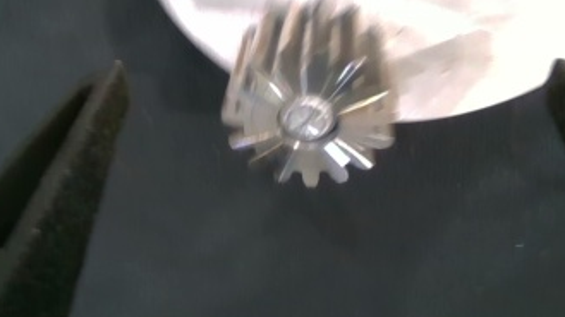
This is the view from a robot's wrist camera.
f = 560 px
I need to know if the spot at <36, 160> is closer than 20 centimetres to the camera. yep
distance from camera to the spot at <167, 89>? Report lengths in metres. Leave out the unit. 0.175
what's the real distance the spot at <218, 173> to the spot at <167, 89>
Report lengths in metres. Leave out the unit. 0.037
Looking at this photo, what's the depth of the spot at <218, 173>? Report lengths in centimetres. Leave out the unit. 19.5
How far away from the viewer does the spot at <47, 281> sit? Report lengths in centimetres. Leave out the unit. 8.6
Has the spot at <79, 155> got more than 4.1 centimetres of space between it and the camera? yep
